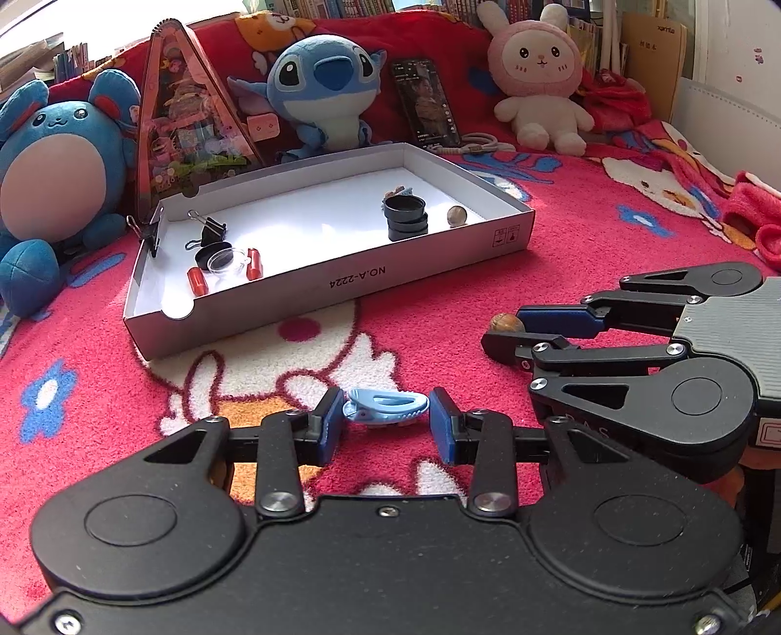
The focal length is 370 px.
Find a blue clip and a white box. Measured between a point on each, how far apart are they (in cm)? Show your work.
Blue clip: at (386, 407), depth ≈ 15.3 cm
White box: at (332, 293), depth ≈ 22.5 cm
Difference in the image plane ≈ 6.2 cm
Depth difference = 22.5 - 15.3 = 7.2 cm
Distance = sqrt(difference in the image plane^2 + depth difference^2) = sqrt(6.2^2 + 7.2^2) = 9.5 cm
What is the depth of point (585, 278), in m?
0.250
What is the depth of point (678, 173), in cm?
41.4
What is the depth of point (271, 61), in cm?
41.6
